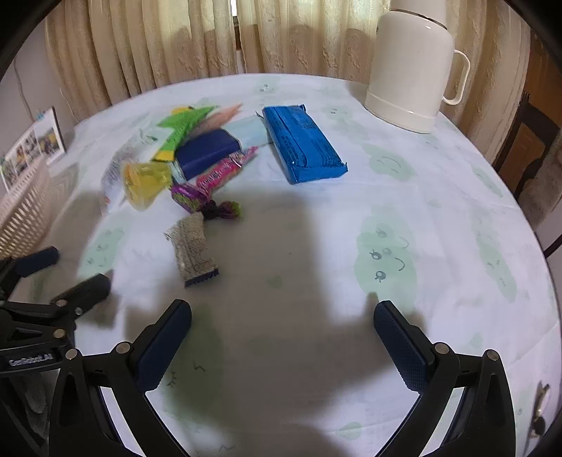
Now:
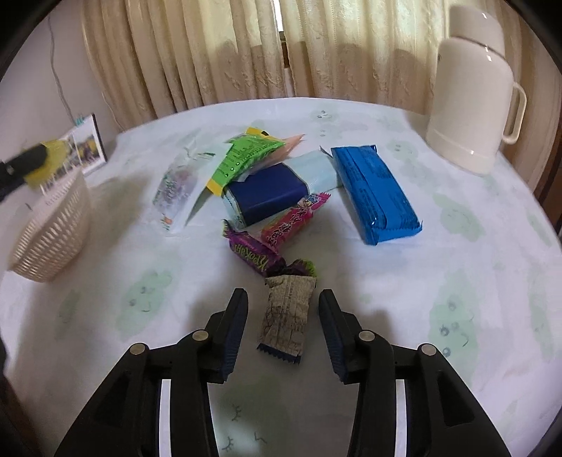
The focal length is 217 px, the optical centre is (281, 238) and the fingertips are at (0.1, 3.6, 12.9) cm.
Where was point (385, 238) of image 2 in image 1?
[308, 178]
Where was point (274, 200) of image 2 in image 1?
[209, 156]
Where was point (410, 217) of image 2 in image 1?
[332, 158]
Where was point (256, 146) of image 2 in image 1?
[193, 113]
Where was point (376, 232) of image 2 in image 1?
[297, 170]
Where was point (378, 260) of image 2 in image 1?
[302, 196]
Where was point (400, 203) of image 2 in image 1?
[322, 146]
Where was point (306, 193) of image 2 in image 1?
[239, 149]
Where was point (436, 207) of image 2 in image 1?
[364, 155]
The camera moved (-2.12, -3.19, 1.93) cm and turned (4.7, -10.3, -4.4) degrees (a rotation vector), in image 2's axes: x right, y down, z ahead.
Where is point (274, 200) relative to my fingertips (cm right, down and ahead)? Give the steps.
Same point in image 1: (209, 156)
Lens distortion: too large to triangulate
Depth: about 17.5 cm
Right of the camera = (x - centre x) * depth / focal length = (274 - 281) * 17.5 / 217 = -0.6 cm
Down from the camera = (y - centre y) * depth / focal length = (200 - 238) * 17.5 / 217 = -3.1 cm
Offset = (right, down, depth) - fingertips = (-0.6, -3.1, 17.5) - (0.1, 3.6, 12.9) = (-0.7, -6.7, 4.6) cm
Between the fingers? no
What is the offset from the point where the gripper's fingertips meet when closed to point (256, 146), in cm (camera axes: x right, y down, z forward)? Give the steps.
Same point in image 1: (193, 113)
Lens distortion: too large to triangulate
Depth: about 19.2 cm
Right of the camera: about -2.4 cm
Down from the camera: about -8.7 cm
Offset = (right, down, depth) - fingertips = (-2.4, -8.7, 19.2) - (0.1, 3.6, 12.9) = (-2.5, -12.3, 6.3) cm
Between the fingers? no
